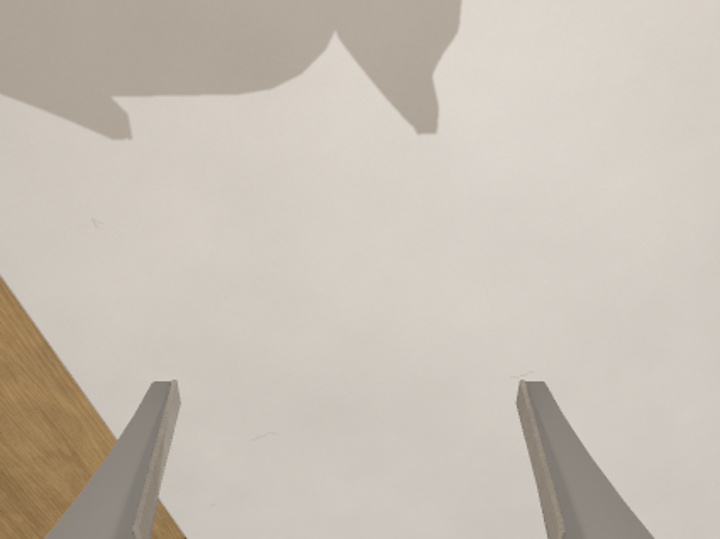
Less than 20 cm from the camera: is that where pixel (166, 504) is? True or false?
False

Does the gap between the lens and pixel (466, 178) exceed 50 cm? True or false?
False

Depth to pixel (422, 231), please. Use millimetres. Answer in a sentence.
The camera sees pixel (422, 231) at a depth of 203 mm.

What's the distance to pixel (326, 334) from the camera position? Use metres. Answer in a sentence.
From the viewpoint of this photo, pixel (326, 334) is 0.224 m away.

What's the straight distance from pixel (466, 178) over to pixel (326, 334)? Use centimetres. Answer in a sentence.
A string stretched from pixel (466, 178) to pixel (326, 334) would measure 6.4 cm.

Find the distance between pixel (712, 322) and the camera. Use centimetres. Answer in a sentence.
Pixel (712, 322) has a depth from the camera of 22.6 cm.

